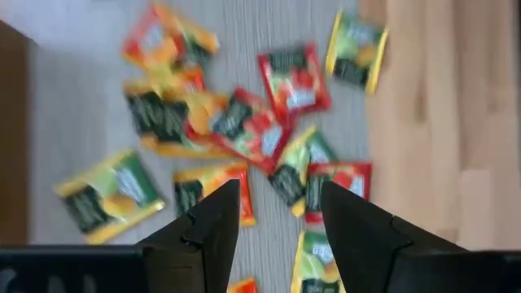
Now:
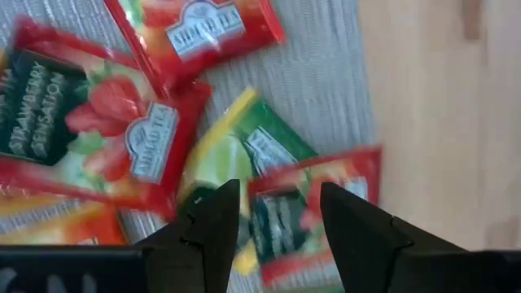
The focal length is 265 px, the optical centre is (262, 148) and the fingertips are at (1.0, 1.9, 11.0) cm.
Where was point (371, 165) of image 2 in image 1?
[366, 170]
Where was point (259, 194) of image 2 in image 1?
[312, 174]
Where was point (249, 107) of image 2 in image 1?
[313, 134]
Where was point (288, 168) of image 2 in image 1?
[325, 165]
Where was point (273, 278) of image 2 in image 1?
[311, 222]
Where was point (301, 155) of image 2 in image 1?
[333, 159]
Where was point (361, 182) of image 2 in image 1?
[361, 178]
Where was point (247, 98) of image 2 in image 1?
[312, 130]
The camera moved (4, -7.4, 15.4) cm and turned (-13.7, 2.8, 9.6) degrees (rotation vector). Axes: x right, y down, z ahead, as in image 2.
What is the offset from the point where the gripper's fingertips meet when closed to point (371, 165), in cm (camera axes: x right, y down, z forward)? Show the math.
Match in image 1: (366, 170)
Lens distortion: small
Corrected for the turn = (366, 170) rotated by (13.7, -2.8, -9.6) degrees = (350, 90)
Shift in y = 90 - 165 = -75 px
Pixels from centre = 90 - 148 = -58 px
Depth = (focal length * move down - pixels from centre * move ahead) / shift = (265 * (-7.4) - (-58) * 15.4) / (-75) = (-1961 - (-893.2)) / (-75) = -1067.8 / (-75) = 14.2 cm
Right of the camera = (x - centre x) * depth / focal length = (371 - 262) * 14.2 / 265 = 5.8 cm
Down from the camera = (y - centre y) * depth / focal length = (165 - 148) * 14.2 / 265 = 0.9 cm
Offset = (right, down, depth) - fingertips = (5.8, 0.9, 14.2) - (1.0, 1.9, 11.0) = (4.8, -1.0, 3.2) cm
Would the fingertips close on that exact spot? no
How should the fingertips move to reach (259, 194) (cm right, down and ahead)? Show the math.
Match in image 1: (312, 174)
Lens distortion: small
Corrected for the turn = (312, 174) rotated by (13.7, -2.8, -9.6) degrees = (297, 103)
Shift in y = 103 - 194 = -91 px
Pixels from centre = 103 - 148 = -45 px
Depth = (focal length * move down - pixels from centre * move ahead) / shift = (265 * (-7.4) - (-45) * 15.4) / (-91) = (-1961 - (-693)) / (-91) = -1268 / (-91) = 13.9 cm
Right of the camera = (x - centre x) * depth / focal length = (259 - 262) * 13.9 / 265 = -0.2 cm
Down from the camera = (y - centre y) * depth / focal length = (194 - 148) * 13.9 / 265 = 2.4 cm
Offset = (right, down, depth) - fingertips = (-0.2, 2.4, 13.9) - (1.0, 1.9, 11.0) = (-1.2, 0.5, 2.9) cm
Would the fingertips close on that exact spot? no
